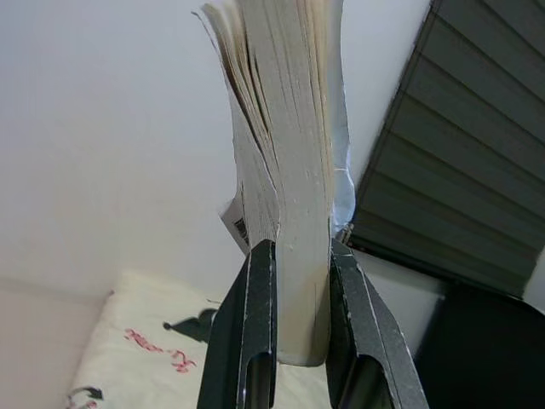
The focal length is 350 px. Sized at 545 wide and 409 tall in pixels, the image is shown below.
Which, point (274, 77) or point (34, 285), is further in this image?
point (34, 285)

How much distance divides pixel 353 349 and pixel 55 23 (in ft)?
3.276

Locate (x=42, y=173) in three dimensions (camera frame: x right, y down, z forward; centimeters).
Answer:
(-53.7, -6.9, 80.5)

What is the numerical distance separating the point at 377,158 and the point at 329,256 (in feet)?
3.221

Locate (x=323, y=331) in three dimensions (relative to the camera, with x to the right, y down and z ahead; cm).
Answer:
(1.2, 3.1, 8.3)

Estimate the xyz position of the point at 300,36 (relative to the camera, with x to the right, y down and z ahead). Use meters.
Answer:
(0.007, -0.045, 0.092)

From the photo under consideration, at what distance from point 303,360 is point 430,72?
1.118m

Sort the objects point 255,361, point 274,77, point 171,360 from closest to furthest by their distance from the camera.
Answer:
point 255,361 → point 274,77 → point 171,360

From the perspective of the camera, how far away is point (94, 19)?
2.658 feet

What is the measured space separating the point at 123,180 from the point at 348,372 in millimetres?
866

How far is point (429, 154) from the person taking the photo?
1.059 metres

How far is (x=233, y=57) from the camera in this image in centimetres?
9.6

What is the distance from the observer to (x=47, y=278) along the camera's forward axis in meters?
0.815

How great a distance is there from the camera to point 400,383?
62mm

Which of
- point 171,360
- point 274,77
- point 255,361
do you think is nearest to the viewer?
point 255,361

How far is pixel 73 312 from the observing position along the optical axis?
2.734ft

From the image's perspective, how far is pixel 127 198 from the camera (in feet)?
2.781

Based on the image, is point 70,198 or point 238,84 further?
point 70,198

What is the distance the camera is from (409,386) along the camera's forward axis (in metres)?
0.061

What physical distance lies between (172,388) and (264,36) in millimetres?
749

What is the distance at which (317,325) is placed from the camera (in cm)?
8.4

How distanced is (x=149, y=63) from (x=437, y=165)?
872 millimetres
